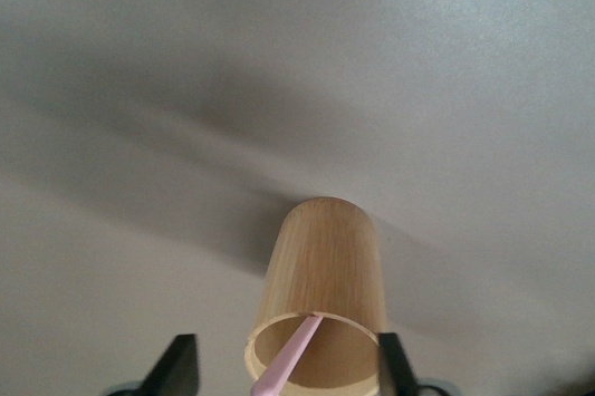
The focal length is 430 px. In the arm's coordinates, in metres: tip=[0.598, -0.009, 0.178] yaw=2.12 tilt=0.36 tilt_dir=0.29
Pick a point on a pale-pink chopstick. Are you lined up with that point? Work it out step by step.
Pale-pink chopstick: at (267, 387)
Going straight down, the gripper lands at: (287, 348)
Gap right in the picture ≈ -0.003 m
Gap up in the picture ≈ 0.009 m, after correcting for the viewing angle (in raw pixels, the point is below the landing spot)
Picture right, in the arm's axes = (cos(yaw), sin(yaw)) = (cos(2.12), sin(2.12)) = (-0.522, 0.853)
Picture up, in the arm's axes = (-sin(yaw), cos(yaw)) = (-0.853, -0.522)
Move = gap right × picture right + gap up × picture up = -0.003 × (-0.522, 0.853) + 0.009 × (-0.853, -0.522) = (-0.006, -0.007) m
New position = tip + move = (0.598, -0.009) + (-0.006, -0.007) = (0.592, -0.016) m
Distance to move = √((-0.006)² + (-0.007)²) = 0.009 m
Lined up (within 0.02 m)? 0.009 < 0.02, so yes
